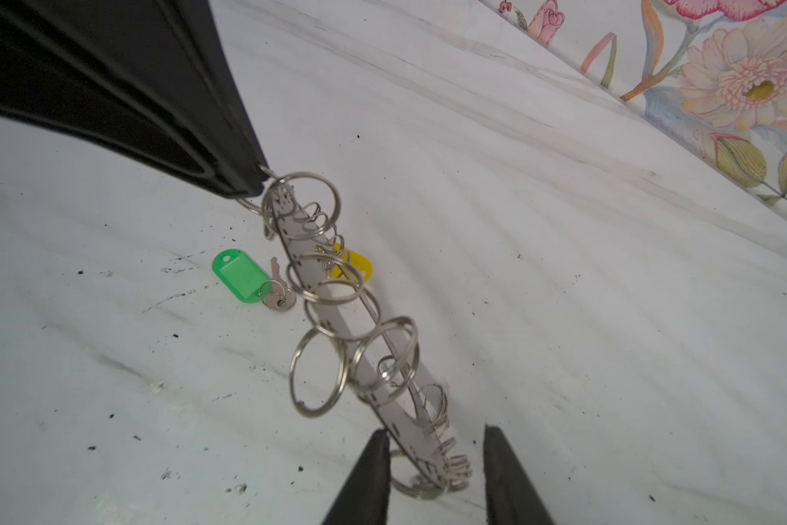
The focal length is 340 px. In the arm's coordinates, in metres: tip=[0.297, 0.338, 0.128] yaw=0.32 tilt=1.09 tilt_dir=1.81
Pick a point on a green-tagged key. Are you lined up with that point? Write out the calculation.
Green-tagged key: at (242, 277)
Going straight down, the gripper lands at: (400, 480)
Offset right in the image ≈ -0.115 m
Offset up in the image ≈ 0.112 m
Image right, in the arm's axes = (cos(yaw), sin(yaw)) = (cos(0.32), sin(0.32)) = (0.949, 0.315)
Image up, in the arm's axes = (-sin(yaw), cos(yaw)) = (-0.315, 0.949)
Move = offset right · image right + offset up · image up = -0.115 · (0.949, 0.315) + 0.112 · (-0.315, 0.949) = (-0.144, 0.070) m
New position = tip + move = (0.297, 0.338) + (-0.144, 0.070) = (0.153, 0.408) m
Distance to move = √((-0.144)² + 0.070²) = 0.160 m
Lined up (within 0.02 m)? 0.160 ≥ 0.02, so no
